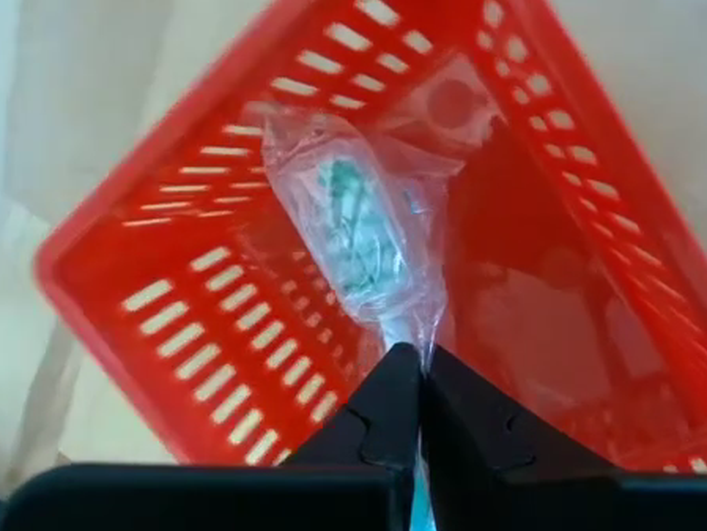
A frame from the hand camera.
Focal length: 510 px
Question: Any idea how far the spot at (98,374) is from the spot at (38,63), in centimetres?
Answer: Approx. 11 cm

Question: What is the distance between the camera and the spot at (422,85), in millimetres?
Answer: Approx. 129 mm

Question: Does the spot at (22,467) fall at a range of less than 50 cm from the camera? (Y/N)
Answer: Y

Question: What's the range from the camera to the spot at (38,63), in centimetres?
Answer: Approx. 16 cm

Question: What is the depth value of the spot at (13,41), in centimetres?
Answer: Approx. 16 cm

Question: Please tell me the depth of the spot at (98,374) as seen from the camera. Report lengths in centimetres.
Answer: Approx. 20 cm

